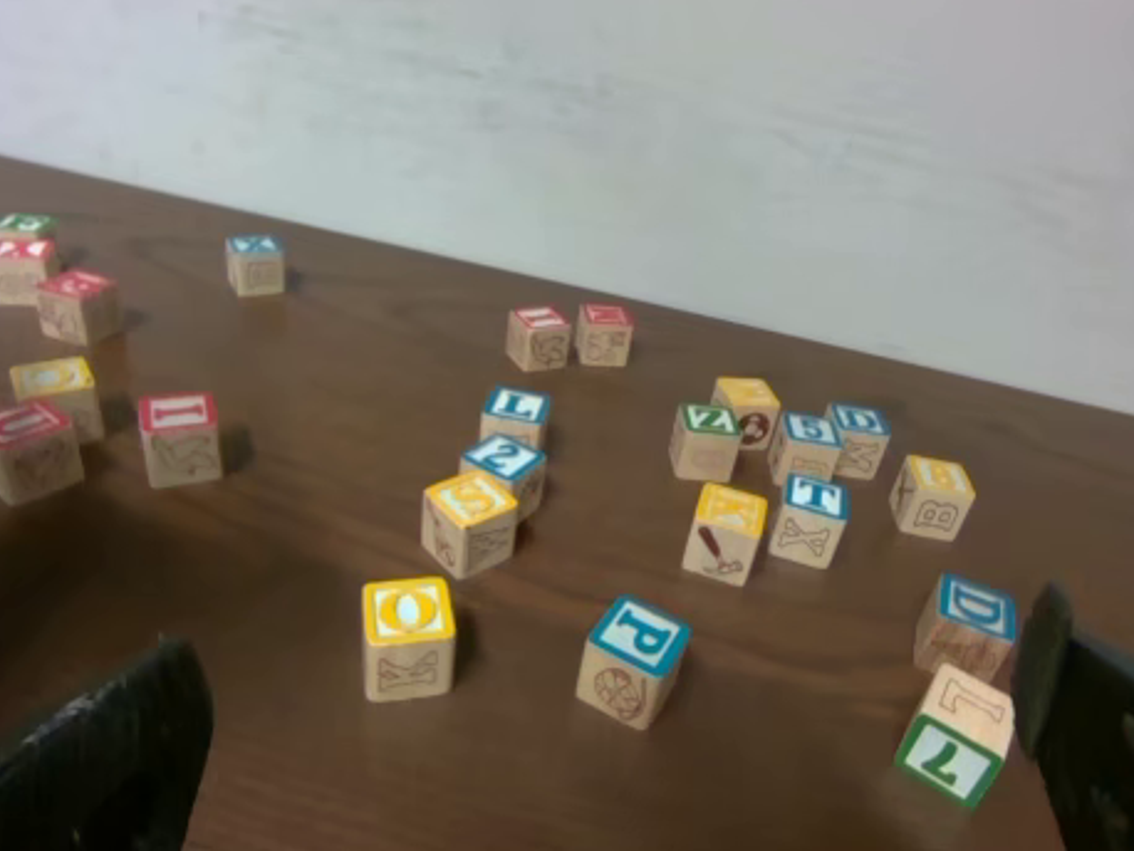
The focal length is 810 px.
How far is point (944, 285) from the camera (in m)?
0.58
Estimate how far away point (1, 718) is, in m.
0.25
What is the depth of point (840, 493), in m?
0.38
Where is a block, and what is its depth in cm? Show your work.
Pixel: (640, 639)
Opposite edges: (604, 714), (656, 610)
Span in the image = √((656 − 604)² + (714 − 610)²) = 116 px
Real span ≈ 4.2 cm
Depth = focal length × real span / span in the image = 810 × 4.2 / 116 = 29.3 cm
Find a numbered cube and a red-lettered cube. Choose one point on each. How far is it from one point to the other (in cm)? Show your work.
Numbered cube: at (952, 753), depth ≈ 28.2 cm
Red-lettered cube: at (181, 449), depth ≈ 35.1 cm
Difference across the image ≈ 32.6 cm
Depth difference = 35.1 − 28.2 = 6.9 cm
Distance = √(difference across the image² + depth difference²) = √(32.6² + 6.9²) = 33.3 cm
